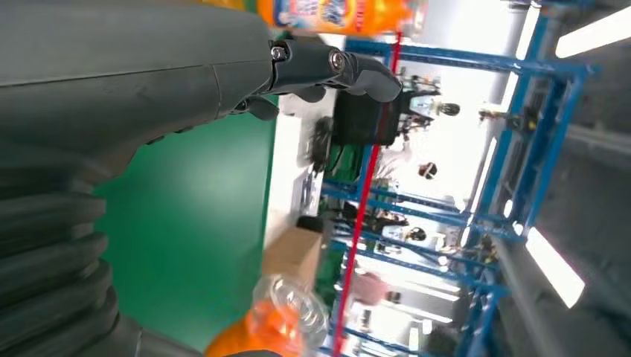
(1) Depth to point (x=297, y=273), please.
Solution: 88 cm
